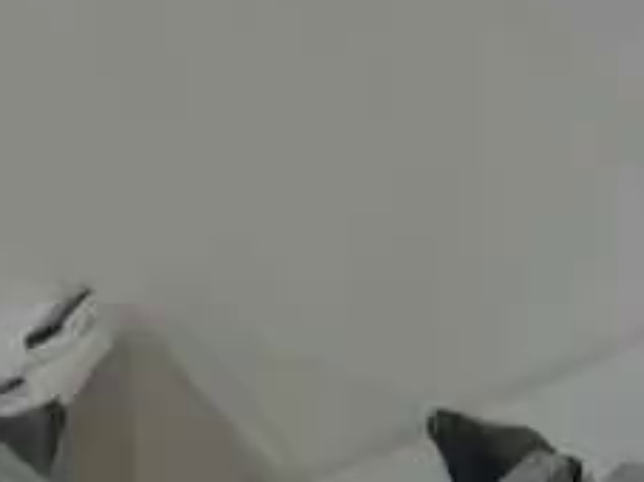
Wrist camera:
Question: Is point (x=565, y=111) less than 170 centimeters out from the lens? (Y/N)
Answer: Y

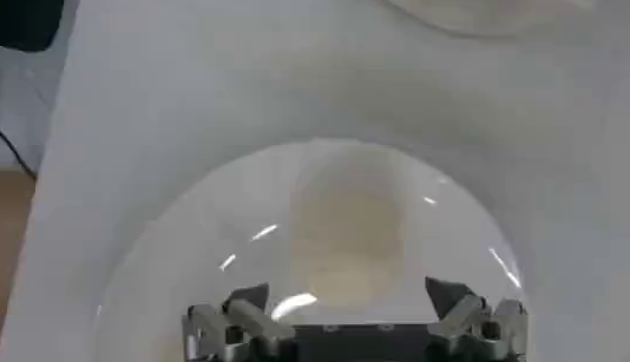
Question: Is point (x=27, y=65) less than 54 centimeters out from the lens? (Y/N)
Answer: N

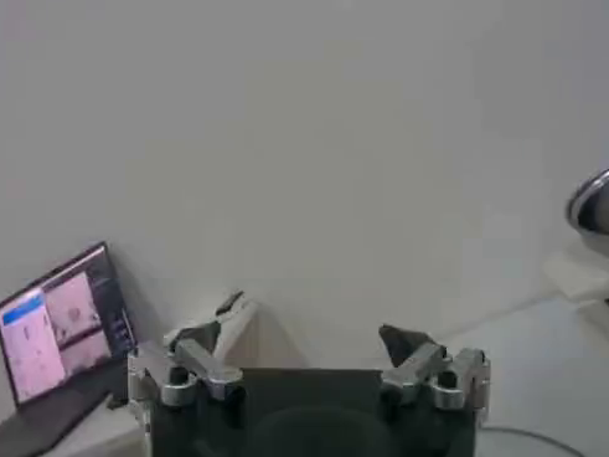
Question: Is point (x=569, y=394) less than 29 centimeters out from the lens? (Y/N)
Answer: N

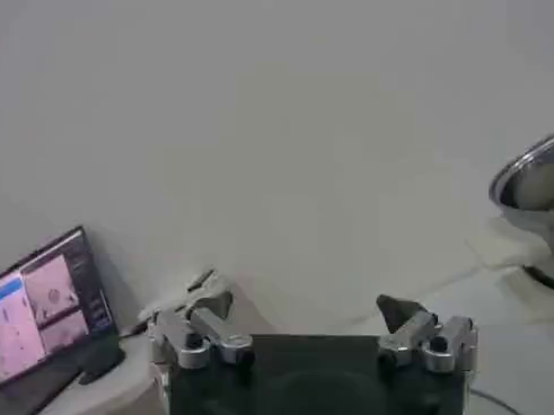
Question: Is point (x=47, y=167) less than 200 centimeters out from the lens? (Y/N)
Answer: Y

